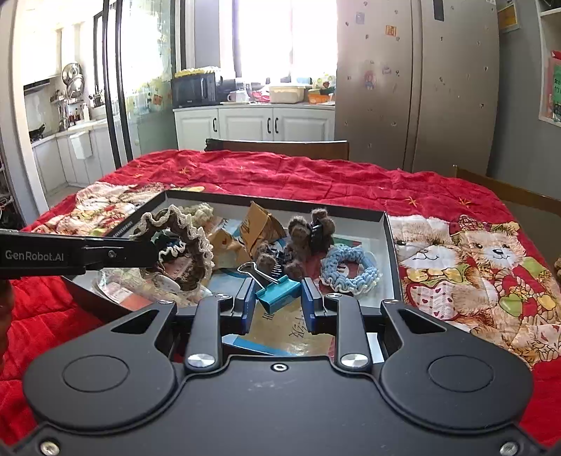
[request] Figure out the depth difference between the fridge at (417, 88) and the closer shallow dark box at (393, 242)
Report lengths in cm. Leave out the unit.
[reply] 80.3
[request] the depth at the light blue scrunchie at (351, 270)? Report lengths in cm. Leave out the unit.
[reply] 25.4
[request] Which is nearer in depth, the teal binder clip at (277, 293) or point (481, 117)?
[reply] teal binder clip at (277, 293)
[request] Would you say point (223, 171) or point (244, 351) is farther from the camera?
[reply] point (223, 171)
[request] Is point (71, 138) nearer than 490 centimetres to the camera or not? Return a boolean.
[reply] true
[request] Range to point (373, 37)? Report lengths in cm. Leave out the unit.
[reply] 99.5
